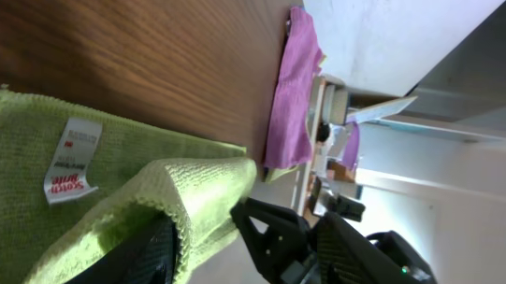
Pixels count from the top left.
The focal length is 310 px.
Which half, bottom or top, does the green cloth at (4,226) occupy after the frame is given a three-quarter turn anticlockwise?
top

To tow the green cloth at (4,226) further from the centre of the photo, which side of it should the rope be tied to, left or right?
left

